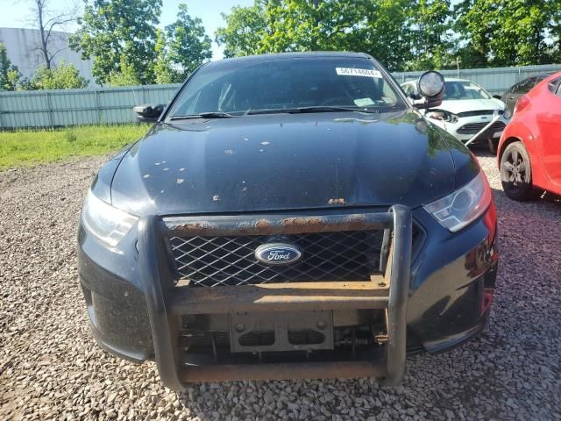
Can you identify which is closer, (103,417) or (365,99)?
(103,417)

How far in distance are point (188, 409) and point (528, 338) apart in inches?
68.4

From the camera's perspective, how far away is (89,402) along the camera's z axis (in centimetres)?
195

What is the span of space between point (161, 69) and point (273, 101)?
32.8 m

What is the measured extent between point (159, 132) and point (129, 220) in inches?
35.2

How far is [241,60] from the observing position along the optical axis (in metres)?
3.32

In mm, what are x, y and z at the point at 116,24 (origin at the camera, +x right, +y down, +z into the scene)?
(-13667, -15489, 36406)

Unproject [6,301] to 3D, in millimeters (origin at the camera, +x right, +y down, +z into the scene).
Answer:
(-1838, 609, 2938)

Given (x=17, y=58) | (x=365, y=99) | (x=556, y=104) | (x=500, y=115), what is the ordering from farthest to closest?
(x=17, y=58) > (x=500, y=115) > (x=556, y=104) > (x=365, y=99)

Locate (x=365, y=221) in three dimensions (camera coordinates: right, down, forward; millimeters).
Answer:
(274, 35, 1417)

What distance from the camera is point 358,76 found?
117 inches

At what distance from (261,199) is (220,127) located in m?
0.86

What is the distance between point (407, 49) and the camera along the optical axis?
25.8 metres

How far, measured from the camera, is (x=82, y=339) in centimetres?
243

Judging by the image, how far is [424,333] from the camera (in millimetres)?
1562

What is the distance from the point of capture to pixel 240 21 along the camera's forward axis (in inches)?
1389

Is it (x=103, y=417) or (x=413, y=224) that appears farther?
(x=103, y=417)

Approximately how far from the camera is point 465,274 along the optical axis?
159 centimetres

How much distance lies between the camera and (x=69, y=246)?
3982 mm

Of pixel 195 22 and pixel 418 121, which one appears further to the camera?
pixel 195 22

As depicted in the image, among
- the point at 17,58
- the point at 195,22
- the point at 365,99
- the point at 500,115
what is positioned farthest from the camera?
the point at 17,58

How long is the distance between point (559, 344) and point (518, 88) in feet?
31.2

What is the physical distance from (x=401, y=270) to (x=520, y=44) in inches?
1094
